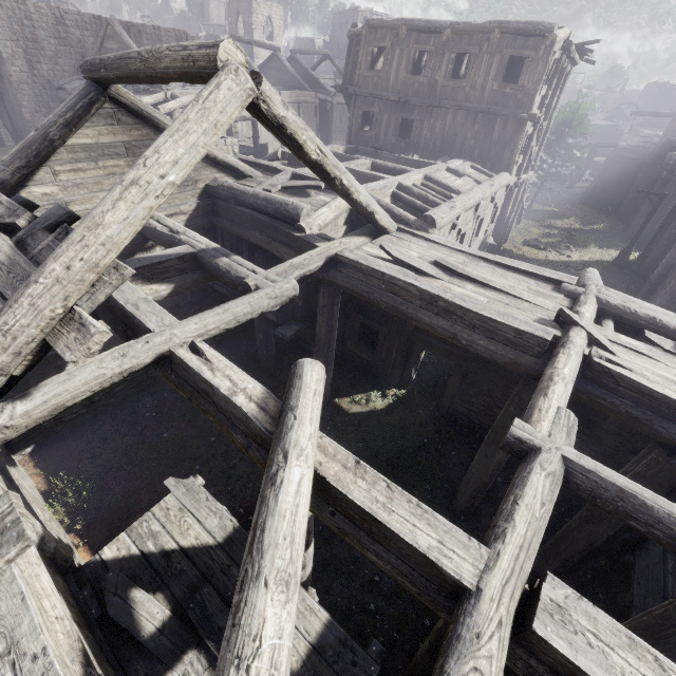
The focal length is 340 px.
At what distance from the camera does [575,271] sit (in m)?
22.1

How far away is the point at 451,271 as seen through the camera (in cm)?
711

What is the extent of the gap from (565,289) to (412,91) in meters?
15.5

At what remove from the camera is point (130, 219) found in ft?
11.9

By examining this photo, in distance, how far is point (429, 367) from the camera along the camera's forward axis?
42.1 ft

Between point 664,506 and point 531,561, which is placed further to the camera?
point 664,506

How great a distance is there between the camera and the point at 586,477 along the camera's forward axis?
3.54m

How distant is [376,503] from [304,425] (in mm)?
986

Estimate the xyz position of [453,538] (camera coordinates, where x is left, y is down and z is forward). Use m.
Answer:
(-1.02, 1.76, 2.97)

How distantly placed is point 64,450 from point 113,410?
4.85 feet

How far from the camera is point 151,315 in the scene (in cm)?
494

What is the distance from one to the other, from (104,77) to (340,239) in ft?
17.4

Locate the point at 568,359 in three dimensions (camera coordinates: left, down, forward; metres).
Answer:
(-3.38, 0.32, 4.95)

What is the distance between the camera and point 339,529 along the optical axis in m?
3.49

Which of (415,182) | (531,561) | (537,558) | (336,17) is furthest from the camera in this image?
(336,17)

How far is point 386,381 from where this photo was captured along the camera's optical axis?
11812 mm

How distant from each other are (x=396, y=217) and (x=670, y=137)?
1327 inches

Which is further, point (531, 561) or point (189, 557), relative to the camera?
point (189, 557)

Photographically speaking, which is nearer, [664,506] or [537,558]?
[664,506]

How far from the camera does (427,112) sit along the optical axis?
1705cm

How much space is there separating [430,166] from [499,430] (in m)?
10.8

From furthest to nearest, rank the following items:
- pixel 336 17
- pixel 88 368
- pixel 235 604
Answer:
pixel 336 17
pixel 88 368
pixel 235 604

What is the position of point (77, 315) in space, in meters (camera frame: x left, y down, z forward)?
(2.80, -0.24, 3.64)
